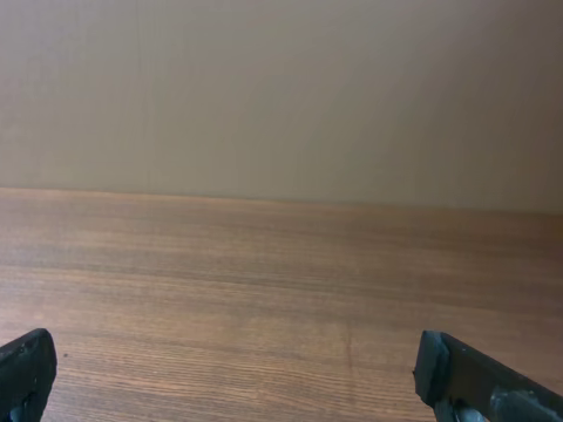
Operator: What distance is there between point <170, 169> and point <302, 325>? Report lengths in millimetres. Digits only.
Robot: 367
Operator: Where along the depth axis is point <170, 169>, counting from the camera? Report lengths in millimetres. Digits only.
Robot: 617
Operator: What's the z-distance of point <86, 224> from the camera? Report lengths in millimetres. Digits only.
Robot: 523
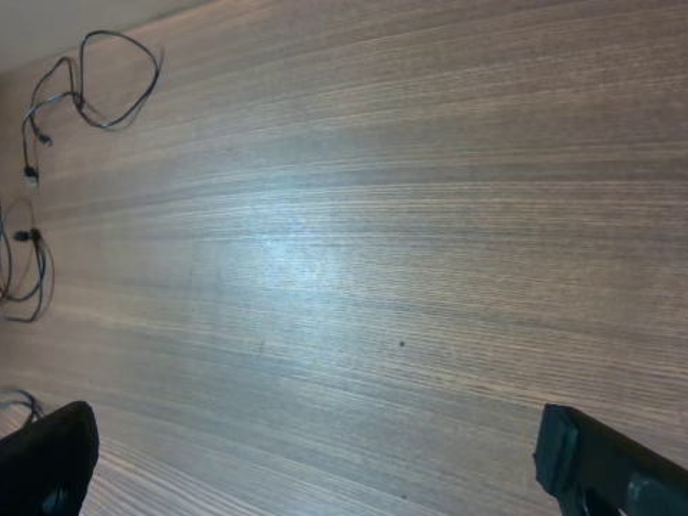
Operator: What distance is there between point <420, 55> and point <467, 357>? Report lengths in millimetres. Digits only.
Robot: 246
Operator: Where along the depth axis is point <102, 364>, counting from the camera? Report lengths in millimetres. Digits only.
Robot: 510
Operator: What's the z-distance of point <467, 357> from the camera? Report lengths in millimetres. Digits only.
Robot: 328
